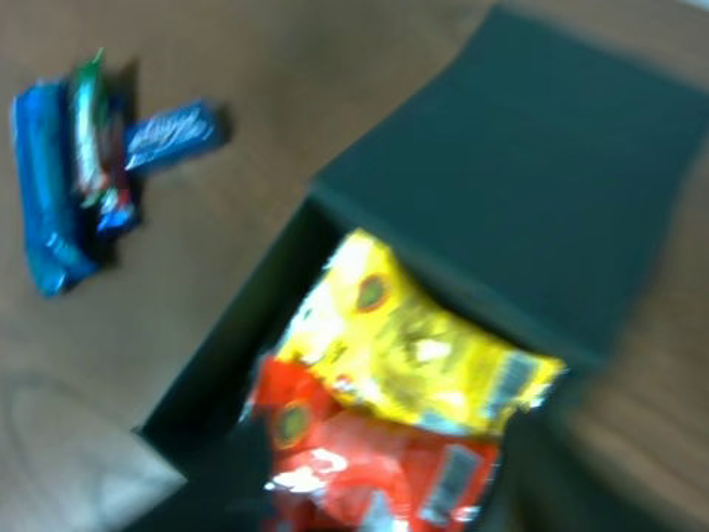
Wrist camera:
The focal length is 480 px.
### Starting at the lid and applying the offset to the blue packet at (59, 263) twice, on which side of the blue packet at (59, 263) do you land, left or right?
Left.

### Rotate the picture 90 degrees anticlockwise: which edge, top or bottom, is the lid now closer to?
Top.

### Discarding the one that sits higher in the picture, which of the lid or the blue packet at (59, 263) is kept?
The blue packet.

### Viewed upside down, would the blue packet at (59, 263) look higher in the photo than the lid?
Yes.

